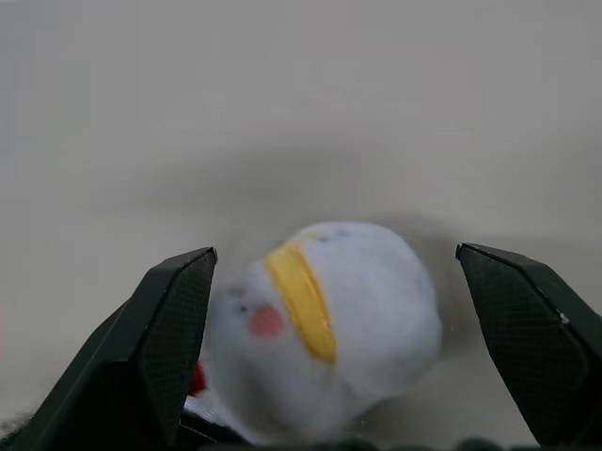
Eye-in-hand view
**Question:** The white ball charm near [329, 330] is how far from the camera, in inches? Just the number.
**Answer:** 3.4

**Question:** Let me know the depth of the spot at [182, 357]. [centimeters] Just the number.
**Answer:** 7.5

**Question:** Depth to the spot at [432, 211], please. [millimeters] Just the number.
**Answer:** 117

